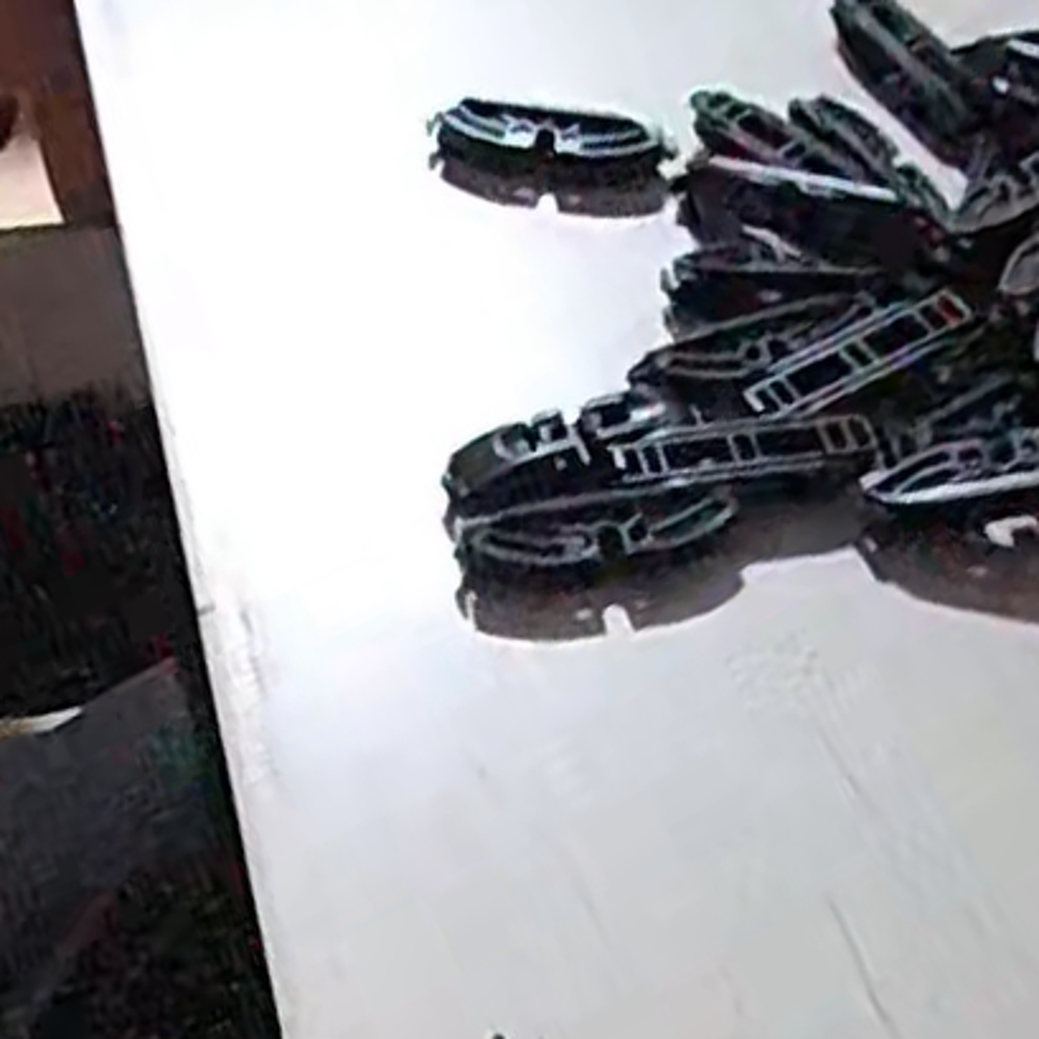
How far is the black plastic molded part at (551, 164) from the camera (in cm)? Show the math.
Opposite edges: (427, 129), (672, 156)
True size ≈ 8.3 cm
Size in pixels = √((672 − 427)² + (156 − 129)²) = 246 px
Focal length ≈ 1600 px
Depth = focal length × true size / size in pixels = 1600 × 8.3 / 246 = 54.0 cm
